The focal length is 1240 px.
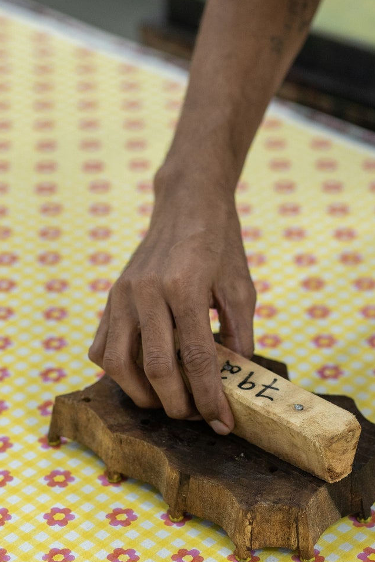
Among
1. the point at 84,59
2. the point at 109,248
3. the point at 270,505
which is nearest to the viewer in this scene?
the point at 270,505

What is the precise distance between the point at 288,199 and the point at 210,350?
17.9 inches

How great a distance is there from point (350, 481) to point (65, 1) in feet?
10.1

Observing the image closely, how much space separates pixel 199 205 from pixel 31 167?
1.37 feet

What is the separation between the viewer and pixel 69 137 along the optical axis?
1.61m

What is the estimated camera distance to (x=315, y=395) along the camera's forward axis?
1037 millimetres

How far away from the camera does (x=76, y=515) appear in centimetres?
106

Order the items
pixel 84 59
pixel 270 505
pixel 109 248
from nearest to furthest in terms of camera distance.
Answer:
pixel 270 505, pixel 109 248, pixel 84 59

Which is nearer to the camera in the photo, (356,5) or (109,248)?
(109,248)

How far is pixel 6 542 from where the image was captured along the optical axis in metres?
1.03

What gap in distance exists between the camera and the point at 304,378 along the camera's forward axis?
1.21 meters

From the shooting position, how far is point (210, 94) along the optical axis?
131 cm

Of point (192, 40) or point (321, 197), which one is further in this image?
point (192, 40)

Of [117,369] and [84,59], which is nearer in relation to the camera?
[117,369]

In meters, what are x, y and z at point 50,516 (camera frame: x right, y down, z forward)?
(-0.11, 0.20, 1.06)

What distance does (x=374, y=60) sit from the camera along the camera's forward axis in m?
1.82

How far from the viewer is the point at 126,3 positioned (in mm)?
3882

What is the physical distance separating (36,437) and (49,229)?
36 cm

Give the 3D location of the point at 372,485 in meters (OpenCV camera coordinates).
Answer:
(0.16, 0.17, 1.04)

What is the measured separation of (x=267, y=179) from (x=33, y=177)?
0.94 ft

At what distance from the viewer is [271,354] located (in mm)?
1239

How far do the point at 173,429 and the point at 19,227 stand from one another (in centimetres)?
45

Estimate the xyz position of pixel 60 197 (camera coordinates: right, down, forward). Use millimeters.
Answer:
(-151, -100, 1498)
